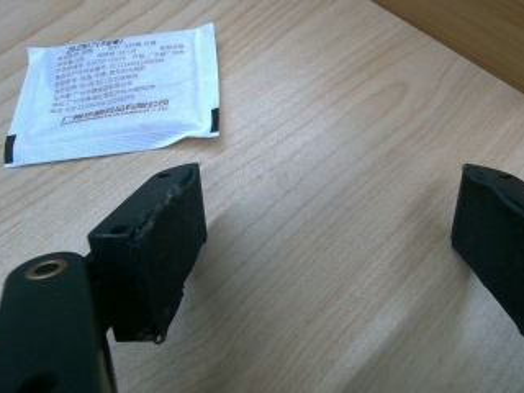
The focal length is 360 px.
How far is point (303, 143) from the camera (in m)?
0.114
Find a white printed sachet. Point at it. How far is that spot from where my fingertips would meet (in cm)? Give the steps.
Where the fingertips would meet: at (338, 217), depth ≈ 11.2 cm
White printed sachet: at (118, 95), depth ≈ 11.5 cm
Forward = object depth - fingertip depth = 11.5 - 11.2 = 0.3 cm
Right of the fingertips ≈ -7.1 cm
Down from the fingertips ≈ -3.9 cm
Total distance = √(forward² + right² + down²) = √(0.3² + (-7.1)² + (-3.9)²) = 8.1 cm
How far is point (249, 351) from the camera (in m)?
0.087
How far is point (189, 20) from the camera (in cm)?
13.8
